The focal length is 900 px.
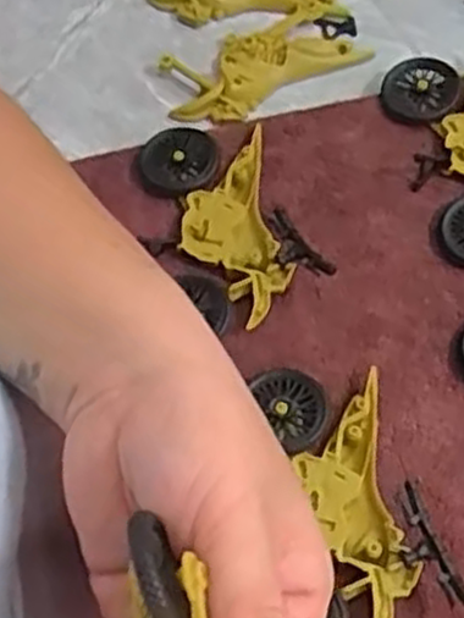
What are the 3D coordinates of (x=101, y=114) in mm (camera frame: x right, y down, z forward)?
(-67, -100, 463)

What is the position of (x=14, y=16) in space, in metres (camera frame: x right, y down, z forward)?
(-0.122, -0.164, 0.506)

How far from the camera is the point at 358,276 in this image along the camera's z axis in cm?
40.7

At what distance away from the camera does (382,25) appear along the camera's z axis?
0.491 metres

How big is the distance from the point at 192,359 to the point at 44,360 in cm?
5.2

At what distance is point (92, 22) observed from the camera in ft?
1.632

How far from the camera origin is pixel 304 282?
0.404m

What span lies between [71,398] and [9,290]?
45 millimetres

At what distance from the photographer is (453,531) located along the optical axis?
0.349 meters

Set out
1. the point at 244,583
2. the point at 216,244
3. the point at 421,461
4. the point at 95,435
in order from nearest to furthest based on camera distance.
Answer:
1. the point at 244,583
2. the point at 95,435
3. the point at 421,461
4. the point at 216,244

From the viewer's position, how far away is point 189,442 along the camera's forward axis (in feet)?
0.796

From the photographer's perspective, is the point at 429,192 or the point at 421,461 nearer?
the point at 421,461

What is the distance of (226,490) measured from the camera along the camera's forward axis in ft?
0.775

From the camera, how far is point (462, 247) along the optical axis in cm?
40.8

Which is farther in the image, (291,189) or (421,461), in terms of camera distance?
(291,189)

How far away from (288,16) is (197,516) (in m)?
0.335

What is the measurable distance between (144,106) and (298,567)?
0.285 meters

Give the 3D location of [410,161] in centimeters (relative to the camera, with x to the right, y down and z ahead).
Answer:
(8.5, -6.9, 43.0)

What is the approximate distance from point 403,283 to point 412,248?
2.0cm

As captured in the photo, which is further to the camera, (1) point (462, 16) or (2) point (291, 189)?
(1) point (462, 16)

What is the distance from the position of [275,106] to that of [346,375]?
0.151m

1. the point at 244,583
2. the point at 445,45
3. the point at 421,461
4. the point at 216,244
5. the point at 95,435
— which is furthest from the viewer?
the point at 445,45

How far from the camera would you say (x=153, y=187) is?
0.428 m
